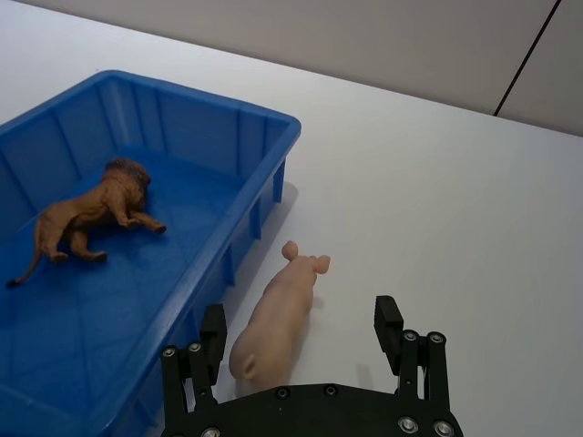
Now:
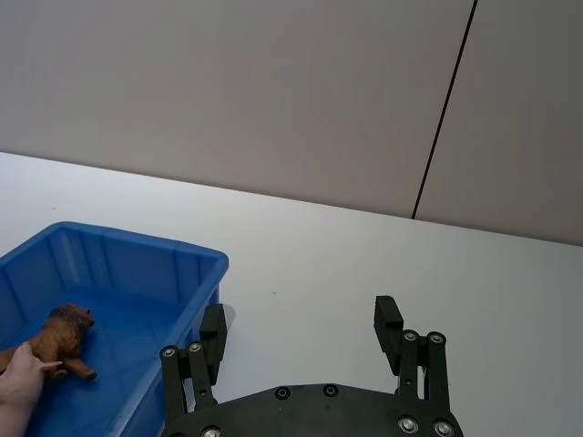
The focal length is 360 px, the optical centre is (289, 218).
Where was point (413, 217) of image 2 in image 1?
[495, 113]
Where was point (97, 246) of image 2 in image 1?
[150, 101]
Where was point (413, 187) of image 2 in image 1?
[505, 75]
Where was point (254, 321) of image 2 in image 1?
[318, 202]
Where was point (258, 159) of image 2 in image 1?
[323, 29]
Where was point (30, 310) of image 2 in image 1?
[83, 165]
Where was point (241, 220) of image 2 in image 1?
[301, 98]
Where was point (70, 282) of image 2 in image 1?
[121, 143]
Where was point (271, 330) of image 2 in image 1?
[336, 213]
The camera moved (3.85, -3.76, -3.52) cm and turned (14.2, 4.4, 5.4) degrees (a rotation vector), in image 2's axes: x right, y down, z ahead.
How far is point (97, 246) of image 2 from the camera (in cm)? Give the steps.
Match in image 1: (150, 101)
Lens distortion: small
Corrected for the turn = (150, 101) rotated by (-14.2, -4.4, -5.4) degrees = (118, 206)
Parallax in y = 206 − 246 = -40 px
Pixels from centre = 206 − 218 = -12 px
Depth = (focal length × move down − pixels from centre × move ahead) ÷ parallax = (360 × (-3.76) − (-12) × (-3.52)) ÷ (-40) = (-1353.6 − 42.24) ÷ (-40) = -1395.84 ÷ (-40) = 34.9 cm
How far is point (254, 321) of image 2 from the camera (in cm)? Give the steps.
Match in image 1: (318, 202)
Lens distortion: small
Corrected for the turn = (318, 202) rotated by (-14.2, -4.4, -5.4) degrees = (293, 291)
Parallax in x = 293 − 254 = 39 px
Pixels from centre = 293 − 289 = 4 px
Depth = (focal length × move right − pixels from centre × move ahead) ÷ parallax = (360 × 3.85 − 4 × (-3.52)) ÷ 39 = (1386 − (-14.08)) ÷ 39 = 1400.08 ÷ 39 = 35.9 cm
